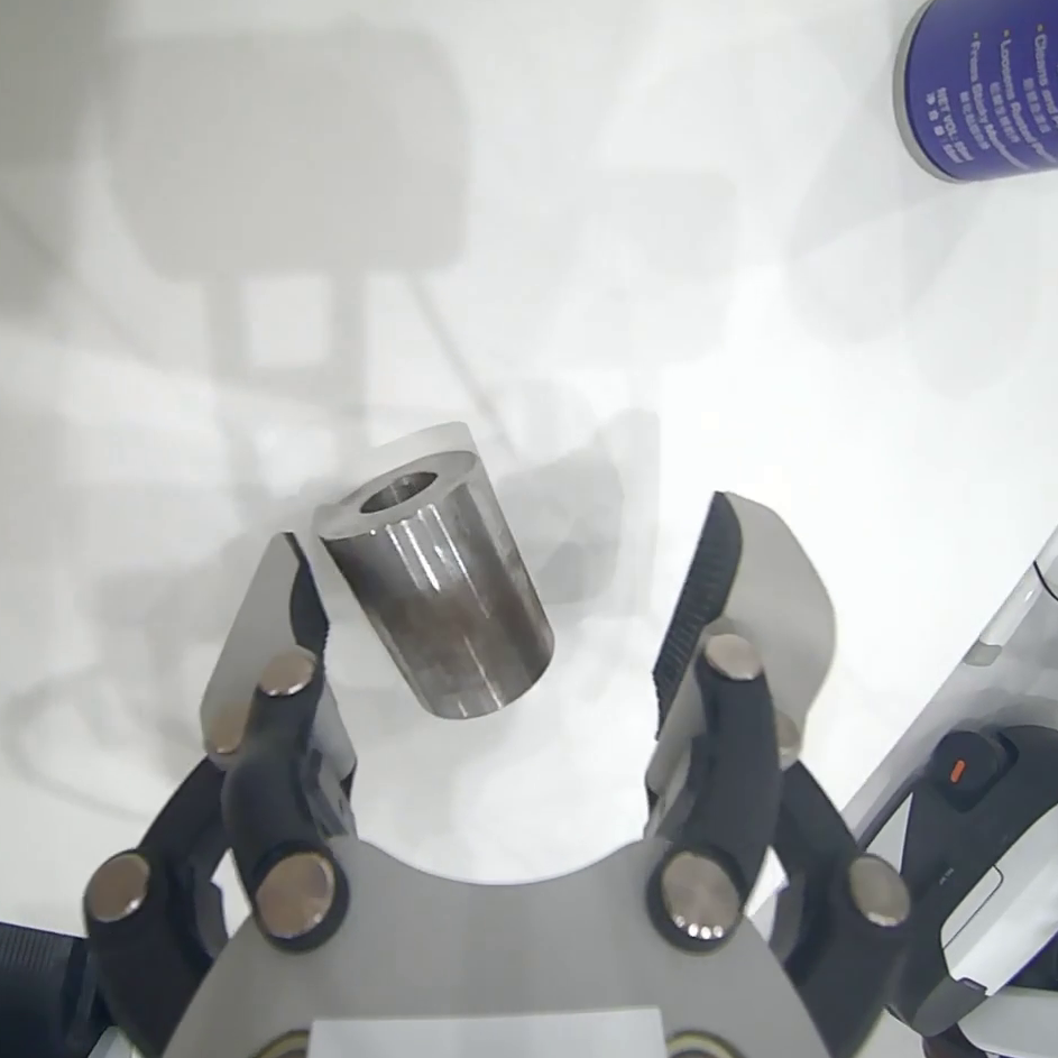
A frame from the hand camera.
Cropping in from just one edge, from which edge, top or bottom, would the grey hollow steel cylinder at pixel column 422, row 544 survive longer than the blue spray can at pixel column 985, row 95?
top
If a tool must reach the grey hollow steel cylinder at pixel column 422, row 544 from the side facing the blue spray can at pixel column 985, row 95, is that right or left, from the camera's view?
right
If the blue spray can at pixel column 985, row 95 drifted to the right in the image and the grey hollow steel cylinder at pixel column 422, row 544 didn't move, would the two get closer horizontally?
no
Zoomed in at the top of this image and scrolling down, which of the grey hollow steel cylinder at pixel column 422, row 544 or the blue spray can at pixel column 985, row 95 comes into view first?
the blue spray can
